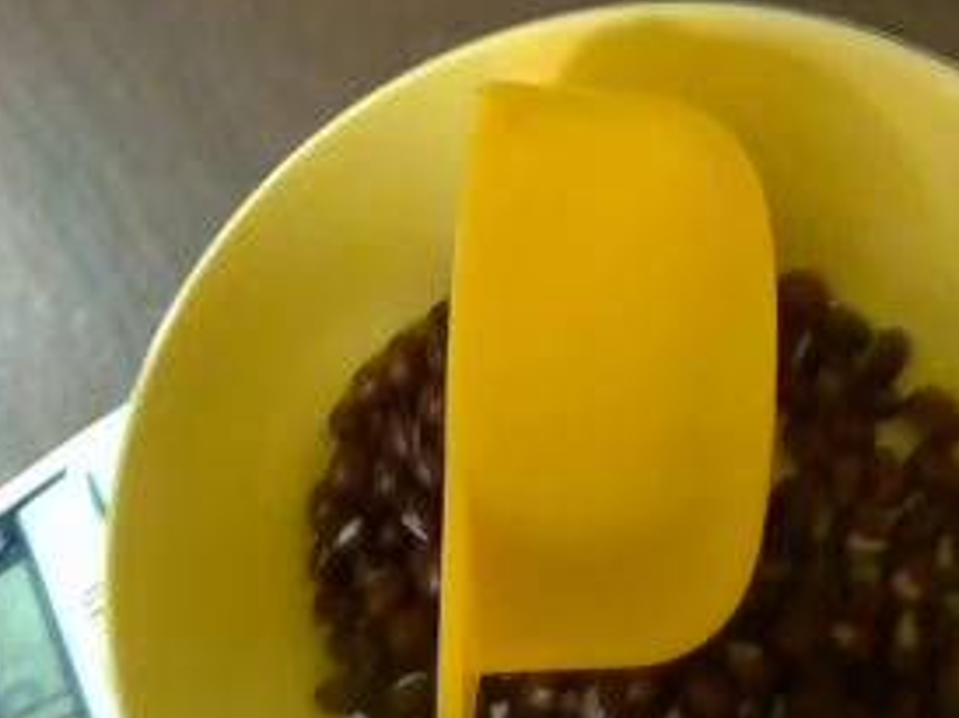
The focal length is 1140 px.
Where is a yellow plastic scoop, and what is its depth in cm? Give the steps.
Pixel: (610, 253)
Endpoints: (601, 668), (621, 91)
Apparent span = sqrt((621 - 601)^2 + (668 - 91)^2) = 577 px
Real span ≈ 5.9 cm
Distance from the camera = focal length * real span / apparent span = 1140 * 5.9 / 577 = 11.7 cm
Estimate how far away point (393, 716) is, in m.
0.15
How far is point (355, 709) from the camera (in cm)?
15.1
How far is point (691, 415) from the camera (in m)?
0.12
